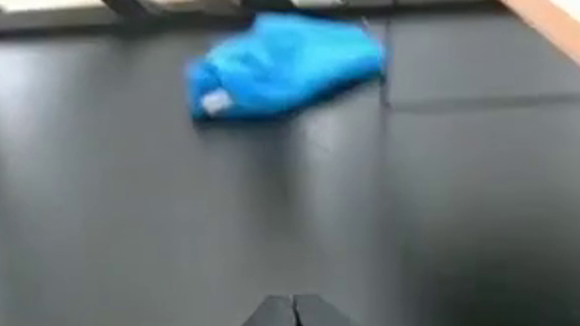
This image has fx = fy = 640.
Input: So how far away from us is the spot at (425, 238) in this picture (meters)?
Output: 0.347 m
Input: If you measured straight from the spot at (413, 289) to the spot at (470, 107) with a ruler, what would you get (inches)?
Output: 8.8 in
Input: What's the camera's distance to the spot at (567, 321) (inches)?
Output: 11.5 in
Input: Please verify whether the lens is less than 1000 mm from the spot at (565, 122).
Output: Yes
